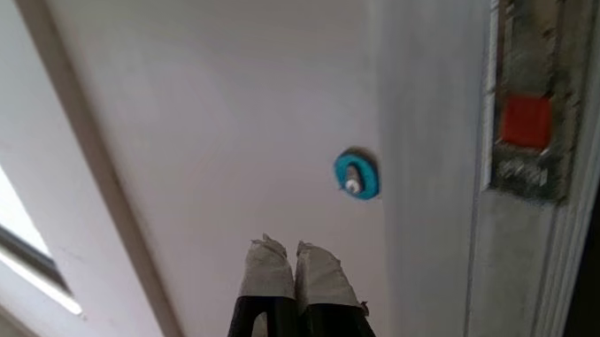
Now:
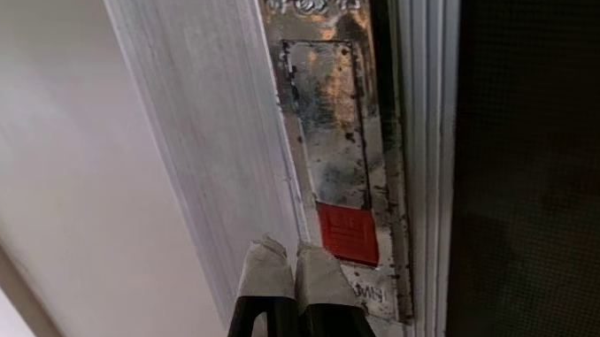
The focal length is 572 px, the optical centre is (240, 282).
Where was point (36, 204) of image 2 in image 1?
[169, 163]
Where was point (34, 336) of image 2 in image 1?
[141, 289]
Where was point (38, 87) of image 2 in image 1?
[195, 52]
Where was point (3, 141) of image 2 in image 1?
[151, 100]
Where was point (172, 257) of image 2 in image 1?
[288, 222]
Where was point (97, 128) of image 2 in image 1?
[242, 93]
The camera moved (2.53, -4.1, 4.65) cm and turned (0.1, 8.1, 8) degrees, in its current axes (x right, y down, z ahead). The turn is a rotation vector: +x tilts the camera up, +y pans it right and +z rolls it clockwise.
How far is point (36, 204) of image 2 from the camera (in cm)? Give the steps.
In image 1: (169, 163)
Lens distortion: small
Corrected for the turn = (169, 163) rotated by (-0.1, -8.1, -8) degrees = (69, 178)
Parallax in x = 69 - 36 = 33 px
Pixels from centre = 69 - 240 = -171 px
Depth = (focal length * move right - pixels from centre * move ahead) / parallax = (572 * 2.53 - (-171) * 4.65) / 33 = (1447.16 - (-795.15)) / 33 = 2242.31 / 33 = 67.9 cm
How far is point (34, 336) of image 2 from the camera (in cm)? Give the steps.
In image 1: (141, 289)
Lens distortion: small
Corrected for the turn = (141, 289) rotated by (-0.1, -8.1, -8) degrees = (57, 310)
Parallax in y = 310 - 336 = -26 px
Pixels from centre = 310 - 282 = 28 px
Depth = (focal length * move down - pixels from centre * move ahead) / parallax = (572 * (-4.1) - 28 * 4.65) / (-26) = (-2345.2 - 130.2) / (-26) = -2475.4 / (-26) = 95.2 cm
